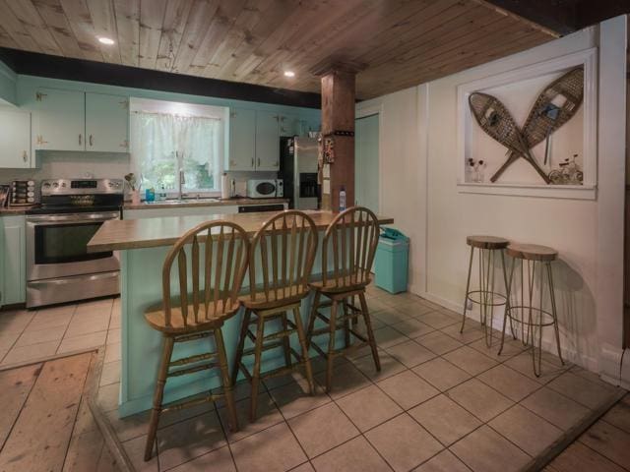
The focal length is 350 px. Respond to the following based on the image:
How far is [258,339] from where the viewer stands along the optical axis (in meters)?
1.91

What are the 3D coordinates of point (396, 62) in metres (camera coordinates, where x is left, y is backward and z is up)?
(-0.67, -2.91, 1.44)

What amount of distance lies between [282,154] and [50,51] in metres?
2.77

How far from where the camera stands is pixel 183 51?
2709 millimetres

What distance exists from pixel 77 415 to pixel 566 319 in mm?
3214

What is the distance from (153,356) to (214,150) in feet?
11.3

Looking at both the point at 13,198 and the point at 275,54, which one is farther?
the point at 13,198

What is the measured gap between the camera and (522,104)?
111 inches

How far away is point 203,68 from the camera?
10.2 ft

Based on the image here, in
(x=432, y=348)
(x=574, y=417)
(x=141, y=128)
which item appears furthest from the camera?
(x=141, y=128)

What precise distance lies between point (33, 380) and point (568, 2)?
14.1ft

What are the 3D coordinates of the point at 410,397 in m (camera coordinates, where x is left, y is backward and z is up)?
(-0.57, -2.10, -0.97)

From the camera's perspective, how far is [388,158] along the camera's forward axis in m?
4.18

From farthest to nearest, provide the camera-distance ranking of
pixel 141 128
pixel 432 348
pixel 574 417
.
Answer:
pixel 141 128 > pixel 432 348 > pixel 574 417

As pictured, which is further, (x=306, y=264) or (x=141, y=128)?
(x=141, y=128)

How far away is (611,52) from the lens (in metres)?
2.16

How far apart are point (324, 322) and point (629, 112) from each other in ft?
7.52

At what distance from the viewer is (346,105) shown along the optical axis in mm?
2941

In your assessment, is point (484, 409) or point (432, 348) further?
point (432, 348)

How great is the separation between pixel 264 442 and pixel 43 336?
2.27 m

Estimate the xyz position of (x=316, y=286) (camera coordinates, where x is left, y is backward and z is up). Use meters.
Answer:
(-0.01, -2.21, -0.32)

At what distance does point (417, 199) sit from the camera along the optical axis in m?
3.81

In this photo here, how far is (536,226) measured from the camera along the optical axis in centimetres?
269
